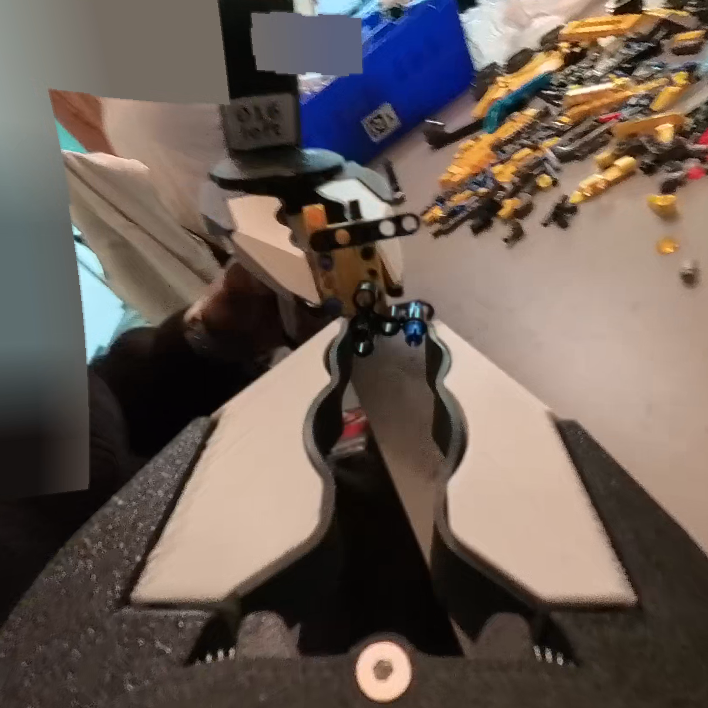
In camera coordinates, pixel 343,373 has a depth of 12.0 cm.
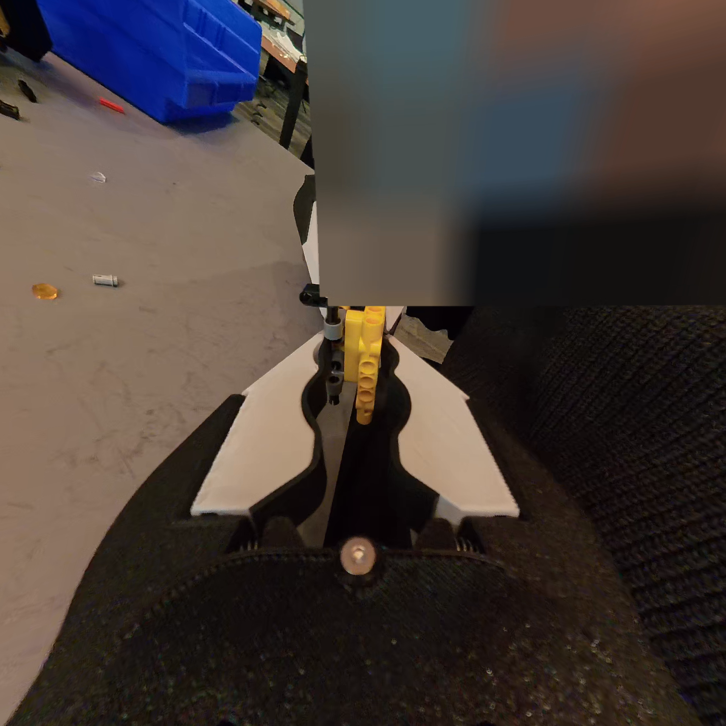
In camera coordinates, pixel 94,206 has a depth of 19.1 cm.
